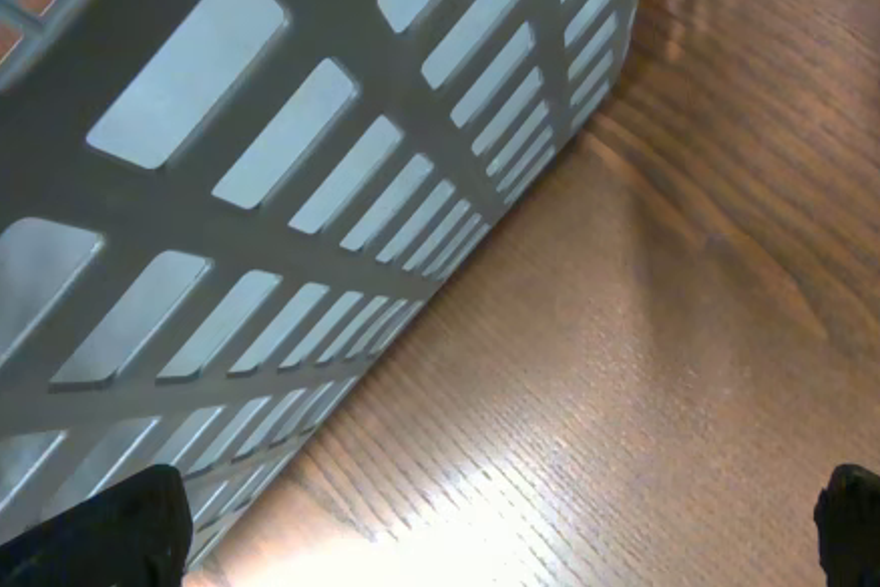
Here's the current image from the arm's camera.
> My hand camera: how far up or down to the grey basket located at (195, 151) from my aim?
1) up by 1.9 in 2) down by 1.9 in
1)
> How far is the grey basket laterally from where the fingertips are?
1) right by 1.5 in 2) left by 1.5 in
2)
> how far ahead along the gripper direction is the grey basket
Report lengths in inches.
0.5 in
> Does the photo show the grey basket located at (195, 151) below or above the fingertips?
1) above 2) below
1)
